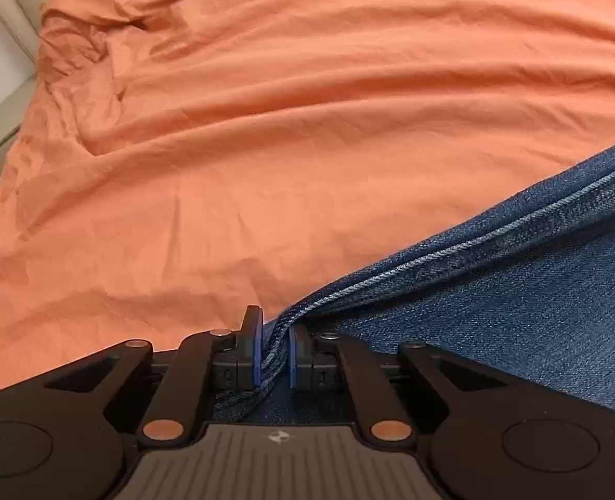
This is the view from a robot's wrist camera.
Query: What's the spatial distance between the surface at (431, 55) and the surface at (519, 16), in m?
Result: ~0.121 meters
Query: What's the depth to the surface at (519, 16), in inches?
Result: 11.1 inches, roughly.
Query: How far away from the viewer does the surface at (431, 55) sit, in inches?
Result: It's roughly 11.1 inches from the lens.
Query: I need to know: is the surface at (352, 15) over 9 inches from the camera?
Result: yes
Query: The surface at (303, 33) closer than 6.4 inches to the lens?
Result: no
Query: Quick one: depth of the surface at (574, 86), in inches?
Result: The surface at (574, 86) sits about 9.2 inches away.
